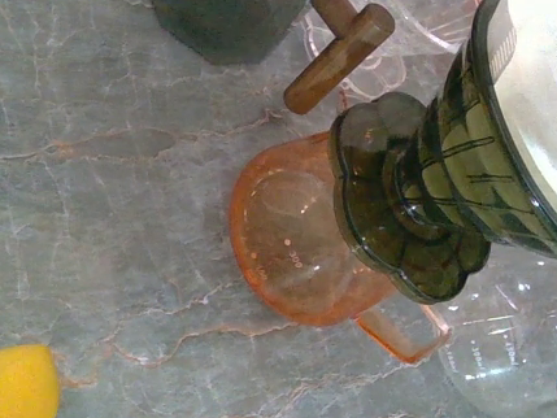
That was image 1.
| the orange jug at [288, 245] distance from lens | 28 cm |
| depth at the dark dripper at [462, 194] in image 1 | 17 cm |
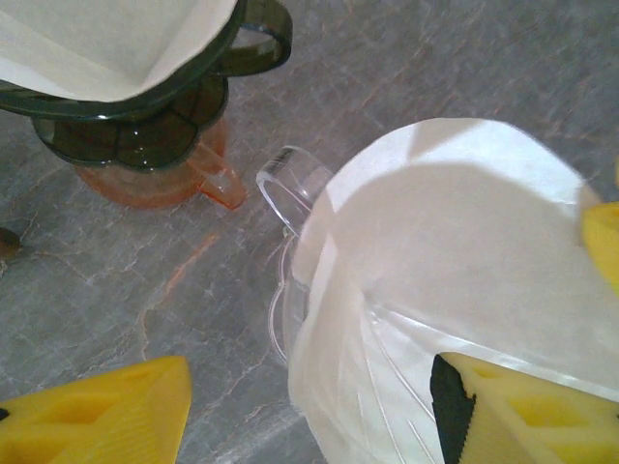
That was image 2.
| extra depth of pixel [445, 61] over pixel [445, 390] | 25 cm |
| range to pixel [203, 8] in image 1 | 27 cm |
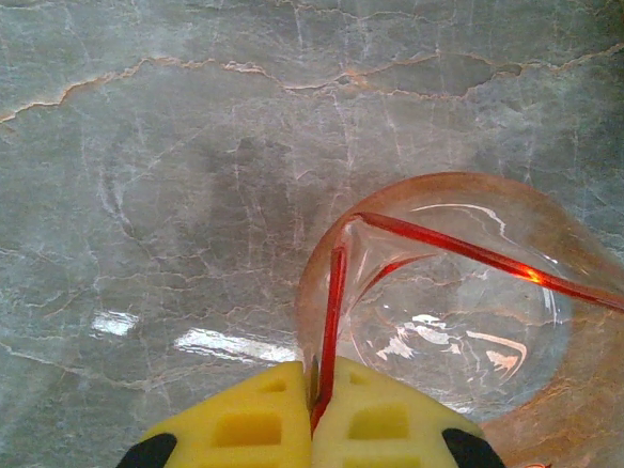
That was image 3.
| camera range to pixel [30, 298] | 15 cm |
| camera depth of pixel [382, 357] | 18 cm |
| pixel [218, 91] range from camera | 15 cm |
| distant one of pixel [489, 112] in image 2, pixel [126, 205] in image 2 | pixel [489, 112] in image 2 |
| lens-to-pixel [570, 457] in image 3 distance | 20 cm |
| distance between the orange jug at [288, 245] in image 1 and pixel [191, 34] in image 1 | 13 cm |
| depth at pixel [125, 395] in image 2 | 7 cm |
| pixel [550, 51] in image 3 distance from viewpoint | 17 cm |
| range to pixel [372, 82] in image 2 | 32 cm |
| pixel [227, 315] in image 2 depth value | 27 cm |
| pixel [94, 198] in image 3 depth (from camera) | 15 cm |
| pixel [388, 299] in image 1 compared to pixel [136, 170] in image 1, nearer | pixel [136, 170] in image 1 |
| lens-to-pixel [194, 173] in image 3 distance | 16 cm |
